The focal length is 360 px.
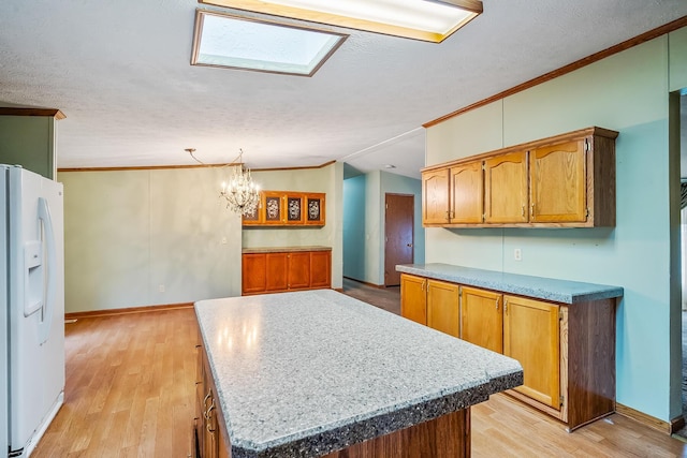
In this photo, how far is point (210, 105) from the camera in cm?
305

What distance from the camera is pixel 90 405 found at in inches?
107

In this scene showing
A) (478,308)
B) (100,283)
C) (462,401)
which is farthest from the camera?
(100,283)

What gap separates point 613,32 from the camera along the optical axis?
2256 millimetres

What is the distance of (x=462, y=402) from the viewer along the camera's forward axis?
93 cm

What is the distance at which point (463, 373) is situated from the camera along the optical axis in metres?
1.01

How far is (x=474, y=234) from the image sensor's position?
12.1 feet

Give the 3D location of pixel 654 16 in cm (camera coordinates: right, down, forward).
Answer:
(180, -123, 209)

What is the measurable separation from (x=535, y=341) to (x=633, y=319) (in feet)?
2.19

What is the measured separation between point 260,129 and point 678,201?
357 cm

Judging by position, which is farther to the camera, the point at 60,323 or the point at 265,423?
the point at 60,323

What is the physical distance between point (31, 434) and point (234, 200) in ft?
10.2

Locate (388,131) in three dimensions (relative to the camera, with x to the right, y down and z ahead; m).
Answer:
(0.56, -1.22, 4.50)

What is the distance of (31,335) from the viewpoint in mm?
2141

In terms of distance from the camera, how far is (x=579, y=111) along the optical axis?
2756 millimetres

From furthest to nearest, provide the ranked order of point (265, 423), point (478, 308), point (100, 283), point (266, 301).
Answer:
point (100, 283)
point (478, 308)
point (266, 301)
point (265, 423)

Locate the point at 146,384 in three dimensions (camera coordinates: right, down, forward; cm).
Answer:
(-169, 134, 310)

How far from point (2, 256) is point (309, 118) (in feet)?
8.52

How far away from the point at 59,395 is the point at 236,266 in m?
3.60

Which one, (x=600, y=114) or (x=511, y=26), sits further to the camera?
(x=600, y=114)

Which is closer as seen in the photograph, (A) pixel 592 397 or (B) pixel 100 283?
(A) pixel 592 397

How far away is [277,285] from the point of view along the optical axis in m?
6.55

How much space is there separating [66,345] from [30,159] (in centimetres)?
228
